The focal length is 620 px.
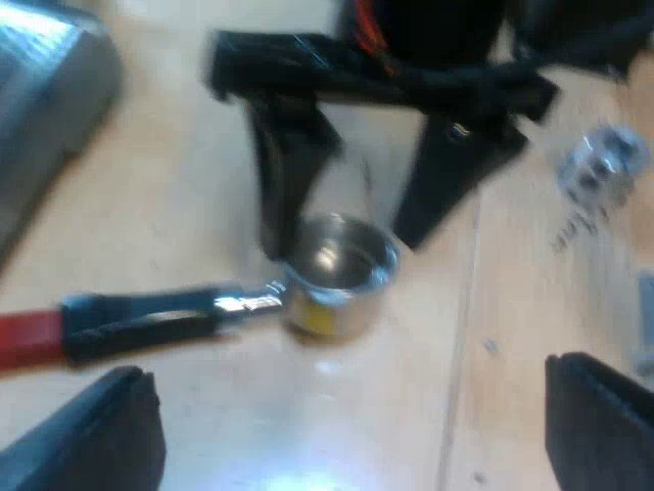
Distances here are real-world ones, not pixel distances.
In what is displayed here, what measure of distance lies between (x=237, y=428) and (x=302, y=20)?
310mm

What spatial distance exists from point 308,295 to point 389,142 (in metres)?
0.159

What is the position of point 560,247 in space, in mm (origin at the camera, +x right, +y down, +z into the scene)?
(135, -9, 373)

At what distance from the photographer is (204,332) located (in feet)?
0.987

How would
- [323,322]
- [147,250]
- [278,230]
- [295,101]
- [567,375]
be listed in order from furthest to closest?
[147,250] > [323,322] > [278,230] > [295,101] > [567,375]

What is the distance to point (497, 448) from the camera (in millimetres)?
301

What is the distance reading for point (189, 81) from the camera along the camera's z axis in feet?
1.361

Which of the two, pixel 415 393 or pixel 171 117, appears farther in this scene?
pixel 171 117

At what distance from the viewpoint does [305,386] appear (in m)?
0.306

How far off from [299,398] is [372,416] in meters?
0.036

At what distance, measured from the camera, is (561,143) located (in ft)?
1.386

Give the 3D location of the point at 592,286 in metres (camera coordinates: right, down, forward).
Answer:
(0.148, 0.015, 0.361)

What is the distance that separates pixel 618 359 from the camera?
1.106ft

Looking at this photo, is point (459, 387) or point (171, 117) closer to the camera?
point (459, 387)

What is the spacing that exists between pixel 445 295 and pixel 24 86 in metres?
0.246

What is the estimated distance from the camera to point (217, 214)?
0.356 metres

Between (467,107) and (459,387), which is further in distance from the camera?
(459,387)

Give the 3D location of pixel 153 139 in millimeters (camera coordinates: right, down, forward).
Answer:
(-111, -75, 382)

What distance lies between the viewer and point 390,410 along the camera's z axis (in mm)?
304

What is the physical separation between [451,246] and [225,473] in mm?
178

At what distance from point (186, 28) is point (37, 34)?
4.98 inches

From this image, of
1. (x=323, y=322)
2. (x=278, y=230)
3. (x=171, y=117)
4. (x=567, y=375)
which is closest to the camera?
(x=567, y=375)

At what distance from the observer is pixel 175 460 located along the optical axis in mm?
279
